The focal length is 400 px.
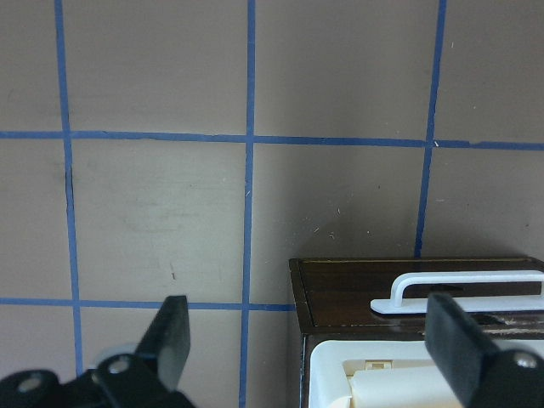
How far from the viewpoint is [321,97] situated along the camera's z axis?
520mm

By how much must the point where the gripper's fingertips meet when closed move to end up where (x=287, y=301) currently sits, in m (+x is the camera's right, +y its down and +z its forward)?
(0.001, 0.101, 0.407)

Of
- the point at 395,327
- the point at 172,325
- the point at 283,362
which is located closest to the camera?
the point at 172,325

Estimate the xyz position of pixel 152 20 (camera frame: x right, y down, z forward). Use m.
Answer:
(-0.159, -0.230, 0.500)

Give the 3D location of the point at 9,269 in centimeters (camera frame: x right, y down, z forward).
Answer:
(-37.4, 9.2, 55.0)

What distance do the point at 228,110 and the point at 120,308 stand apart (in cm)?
31.7

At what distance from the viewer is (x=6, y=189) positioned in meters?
0.532

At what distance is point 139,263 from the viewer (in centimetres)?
55.3

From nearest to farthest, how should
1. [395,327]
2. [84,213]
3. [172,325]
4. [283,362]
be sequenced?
1. [172,325]
2. [395,327]
3. [84,213]
4. [283,362]

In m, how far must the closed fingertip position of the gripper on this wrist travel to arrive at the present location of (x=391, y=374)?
0.185

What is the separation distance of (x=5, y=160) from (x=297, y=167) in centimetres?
38.9

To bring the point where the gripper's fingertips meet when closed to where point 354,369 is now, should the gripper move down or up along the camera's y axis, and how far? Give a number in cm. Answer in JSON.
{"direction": "down", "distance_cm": 9.6}

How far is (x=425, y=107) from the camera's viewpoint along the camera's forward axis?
20.65 inches

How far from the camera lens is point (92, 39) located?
1.646ft

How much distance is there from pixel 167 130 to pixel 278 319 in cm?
30.4

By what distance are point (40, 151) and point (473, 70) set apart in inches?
22.83

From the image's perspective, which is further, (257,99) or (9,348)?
(9,348)

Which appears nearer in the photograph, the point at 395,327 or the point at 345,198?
the point at 395,327

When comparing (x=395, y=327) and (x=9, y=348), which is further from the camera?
(x=9, y=348)

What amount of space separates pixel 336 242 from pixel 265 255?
0.327 ft

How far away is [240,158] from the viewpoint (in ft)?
1.743

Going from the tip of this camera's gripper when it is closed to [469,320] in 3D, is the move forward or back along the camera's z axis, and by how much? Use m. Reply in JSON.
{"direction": "back", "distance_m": 0.039}

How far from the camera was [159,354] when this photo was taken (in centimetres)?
11.2

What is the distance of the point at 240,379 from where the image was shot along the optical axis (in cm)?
58.5

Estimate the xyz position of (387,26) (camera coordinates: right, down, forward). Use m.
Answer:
(0.138, -0.225, 0.506)

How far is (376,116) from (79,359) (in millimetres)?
542

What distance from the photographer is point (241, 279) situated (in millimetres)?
560
